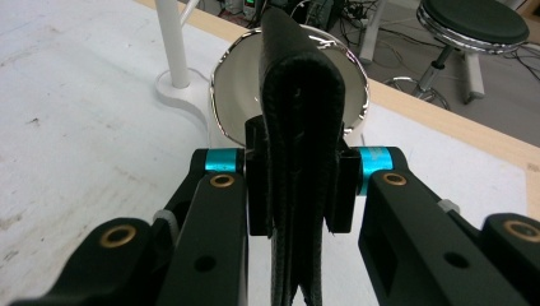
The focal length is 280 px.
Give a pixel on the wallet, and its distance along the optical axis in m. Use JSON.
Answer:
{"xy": [299, 128], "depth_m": 0.072}

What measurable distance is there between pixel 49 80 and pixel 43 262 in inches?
8.73

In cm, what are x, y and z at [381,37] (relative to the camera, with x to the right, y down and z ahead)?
(69.3, -71.2, 170.9)

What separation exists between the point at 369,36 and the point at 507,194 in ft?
4.862

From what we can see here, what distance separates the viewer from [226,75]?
239 mm

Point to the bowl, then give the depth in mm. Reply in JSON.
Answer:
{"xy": [233, 82], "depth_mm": 246}

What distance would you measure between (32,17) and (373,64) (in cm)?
148.4

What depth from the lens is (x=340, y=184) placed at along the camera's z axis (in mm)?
88

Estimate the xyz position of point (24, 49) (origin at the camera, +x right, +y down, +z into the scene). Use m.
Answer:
(-0.315, -0.133, 0.354)

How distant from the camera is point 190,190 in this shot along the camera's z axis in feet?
0.270

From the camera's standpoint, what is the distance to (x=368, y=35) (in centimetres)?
156.7

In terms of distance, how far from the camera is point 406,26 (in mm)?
1830

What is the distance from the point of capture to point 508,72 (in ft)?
5.314

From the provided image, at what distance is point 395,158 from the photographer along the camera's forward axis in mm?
89

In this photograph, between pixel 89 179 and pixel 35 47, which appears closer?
pixel 89 179

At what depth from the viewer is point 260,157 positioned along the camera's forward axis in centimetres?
8.7

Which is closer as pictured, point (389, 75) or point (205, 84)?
point (205, 84)

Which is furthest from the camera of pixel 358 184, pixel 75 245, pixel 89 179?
pixel 89 179

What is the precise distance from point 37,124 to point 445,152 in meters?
0.451
